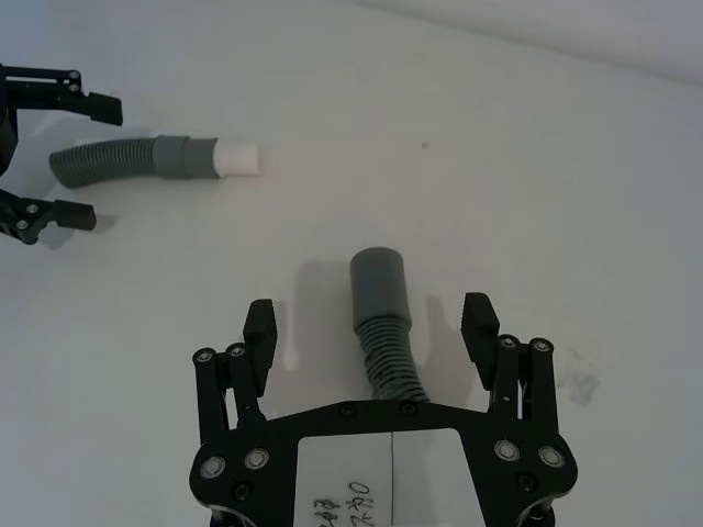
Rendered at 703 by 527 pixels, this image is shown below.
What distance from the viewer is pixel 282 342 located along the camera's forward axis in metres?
0.212

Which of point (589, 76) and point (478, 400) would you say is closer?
point (478, 400)

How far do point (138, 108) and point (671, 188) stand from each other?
1.159 ft

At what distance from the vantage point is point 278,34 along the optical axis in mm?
349

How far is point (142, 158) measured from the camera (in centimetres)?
25.5

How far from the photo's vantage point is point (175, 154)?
0.254m

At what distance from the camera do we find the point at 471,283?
22.5cm

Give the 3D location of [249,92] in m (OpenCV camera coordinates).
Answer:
(-0.075, -0.124, 0.311)

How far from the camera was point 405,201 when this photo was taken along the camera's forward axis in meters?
0.254

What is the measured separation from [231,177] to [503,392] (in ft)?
0.673

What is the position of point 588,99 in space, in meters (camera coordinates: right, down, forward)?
(0.163, -0.114, 0.297)

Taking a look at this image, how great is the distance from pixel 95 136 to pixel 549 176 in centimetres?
30.0

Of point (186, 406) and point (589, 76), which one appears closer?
point (186, 406)

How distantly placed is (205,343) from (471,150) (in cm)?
19.5

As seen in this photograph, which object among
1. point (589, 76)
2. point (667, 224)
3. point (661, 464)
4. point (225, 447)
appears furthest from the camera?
point (589, 76)

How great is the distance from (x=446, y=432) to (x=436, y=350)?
98 mm

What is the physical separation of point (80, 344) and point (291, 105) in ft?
0.650

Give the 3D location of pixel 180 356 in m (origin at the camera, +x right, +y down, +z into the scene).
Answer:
(-0.084, 0.045, 0.210)

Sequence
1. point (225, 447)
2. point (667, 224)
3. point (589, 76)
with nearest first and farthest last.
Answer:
point (225, 447), point (667, 224), point (589, 76)

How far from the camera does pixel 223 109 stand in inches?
11.91

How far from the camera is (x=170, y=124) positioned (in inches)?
11.66

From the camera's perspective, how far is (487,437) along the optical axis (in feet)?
0.359
